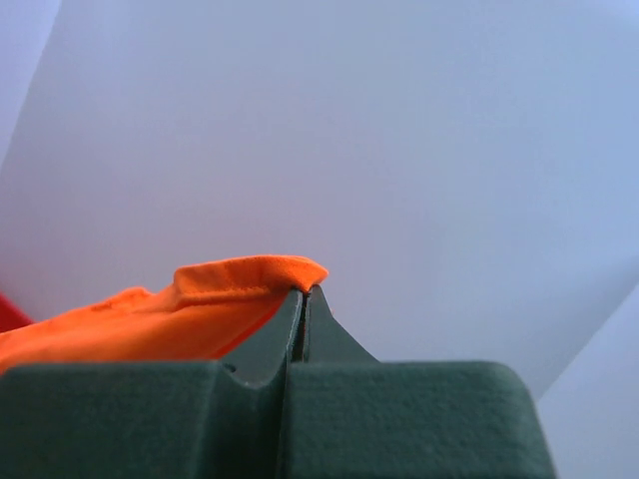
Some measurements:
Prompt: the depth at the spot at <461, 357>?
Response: ~700 millimeters

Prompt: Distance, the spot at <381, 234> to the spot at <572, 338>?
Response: ~365 millimeters

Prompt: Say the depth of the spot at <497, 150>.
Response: ~645 millimeters

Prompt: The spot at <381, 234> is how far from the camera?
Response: ~707 millimeters

